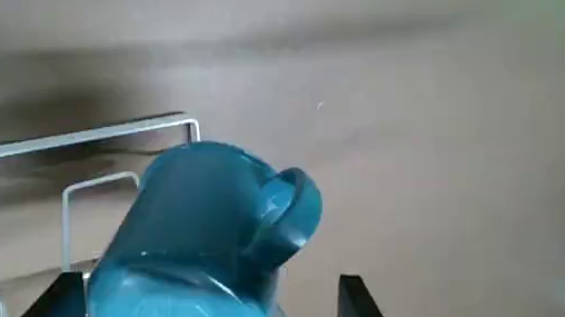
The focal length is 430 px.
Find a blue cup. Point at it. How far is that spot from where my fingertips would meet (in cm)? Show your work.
Where the fingertips would meet: at (213, 281), depth: about 15.6 cm
Blue cup: at (184, 279), depth: about 13.3 cm
Ahead = object depth - fingertip depth = 13.3 - 15.6 = -2.3 cm
Right of the fingertips: about -0.8 cm
Down from the fingertips: about -0.8 cm
Straight-line distance = sqrt(ahead^2 + right^2 + down^2) = sqrt((-2.3)^2 + (-0.8)^2 + (-0.8)^2) = 2.6 cm
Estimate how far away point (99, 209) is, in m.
0.283
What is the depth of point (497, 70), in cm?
40.4
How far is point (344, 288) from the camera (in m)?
0.129
